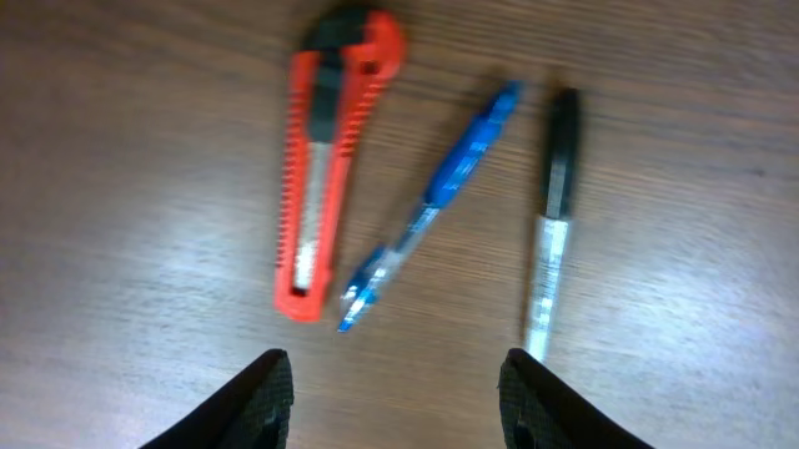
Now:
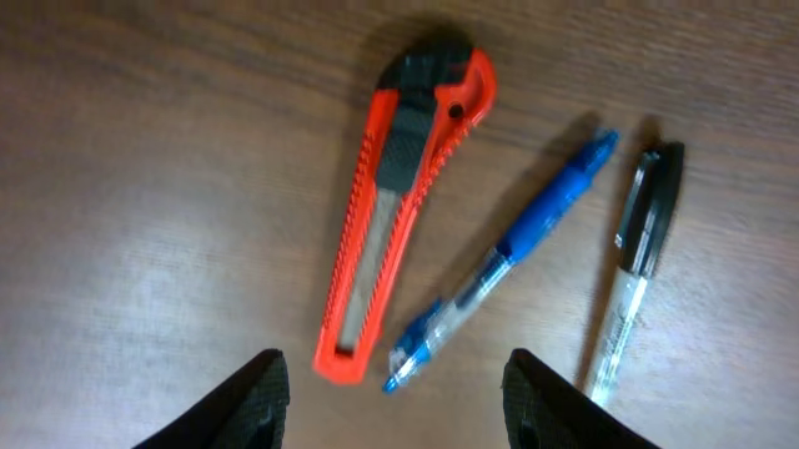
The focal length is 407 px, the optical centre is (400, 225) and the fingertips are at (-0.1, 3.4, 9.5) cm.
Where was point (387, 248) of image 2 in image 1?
[327, 197]
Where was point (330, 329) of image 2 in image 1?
[285, 272]
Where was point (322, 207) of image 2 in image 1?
[268, 159]
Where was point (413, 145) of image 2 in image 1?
[335, 100]
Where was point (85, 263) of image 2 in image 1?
[87, 214]
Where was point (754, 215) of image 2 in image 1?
[668, 160]
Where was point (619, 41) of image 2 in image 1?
out of view
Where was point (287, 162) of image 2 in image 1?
[235, 120]
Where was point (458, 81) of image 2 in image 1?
[369, 41]
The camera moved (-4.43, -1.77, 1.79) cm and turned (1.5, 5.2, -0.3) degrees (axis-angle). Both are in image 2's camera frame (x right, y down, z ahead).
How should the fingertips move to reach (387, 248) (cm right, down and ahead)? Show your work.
Match in image 1: (327, 197)
Lens distortion: small
Without the rotation = (327, 197) rotated by (-1.5, -5.2, 0.3) degrees = (288, 207)
Disparity in x = 288 - 387 = -99 px
Pixels from centre = 288 - 400 = -112 px
Depth = (focal length · move right - pixels from centre · move ahead) / disparity = (407 · (-4.43) - (-112) · 1.79) / (-99) = (-1803.01 - (-200.48)) / (-99) = -1602.53 / (-99) = 16.2 cm
Right of the camera = (x - centre x) · depth / focal length = (387 - 400) · 16.2 / 407 = -0.5 cm
Down from the camera = (y - centre y) · depth / focal length = (248 - 225) · 16.2 / 407 = 0.9 cm
Offset = (right, down, depth) - fingertips = (-0.5, 0.9, 16.2) - (-0.1, 3.4, 9.5) = (-0.4, -2.5, 6.7) cm
Between the fingers? no
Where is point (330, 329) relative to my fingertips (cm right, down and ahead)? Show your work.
Match in image 1: (285, 272)
Lens distortion: small
Without the rotation = (285, 272) rotated by (-1.5, -5.2, 0.3) degrees = (243, 284)
Disparity in x = 243 - 330 = -87 px
Pixels from centre = 243 - 400 = -157 px
Depth = (focal length · move right - pixels from centre · move ahead) / disparity = (407 · (-4.43) - (-157) · 1.79) / (-87) = (-1803.01 - (-281.03)) / (-87) = -1521.98 / (-87) = 17.5 cm
Right of the camera = (x - centre x) · depth / focal length = (330 - 400) · 17.5 / 407 = -3.0 cm
Down from the camera = (y - centre y) · depth / focal length = (329 - 225) · 17.5 / 407 = 4.5 cm
Offset = (right, down, depth) - fingertips = (-3.0, 4.5, 17.5) - (-0.1, 3.4, 9.5) = (-2.9, 1.1, 8.0) cm
Between the fingers? no
